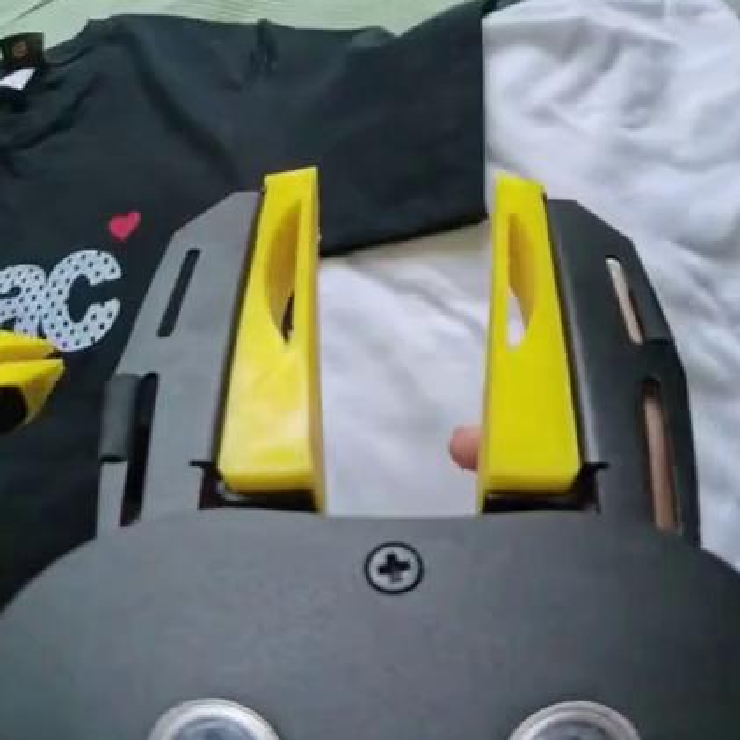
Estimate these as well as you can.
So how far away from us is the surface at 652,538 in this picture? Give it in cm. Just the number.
5.4

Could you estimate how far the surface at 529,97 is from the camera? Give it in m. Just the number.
0.213

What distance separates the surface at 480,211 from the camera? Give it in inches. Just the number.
8.5

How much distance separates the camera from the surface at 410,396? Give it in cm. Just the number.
22.0

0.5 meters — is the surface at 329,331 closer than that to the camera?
Yes.

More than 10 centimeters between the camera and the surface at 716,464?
Yes.

